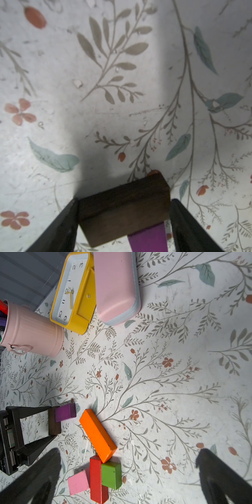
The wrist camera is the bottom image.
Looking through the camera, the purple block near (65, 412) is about 0.311 m away.
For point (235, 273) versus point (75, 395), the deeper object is point (75, 395).
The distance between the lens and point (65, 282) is 0.331 m.
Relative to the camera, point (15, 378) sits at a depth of 0.550 m.
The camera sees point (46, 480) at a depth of 0.083 m.
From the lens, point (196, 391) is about 0.172 m away.
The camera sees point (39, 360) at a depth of 0.443 m.
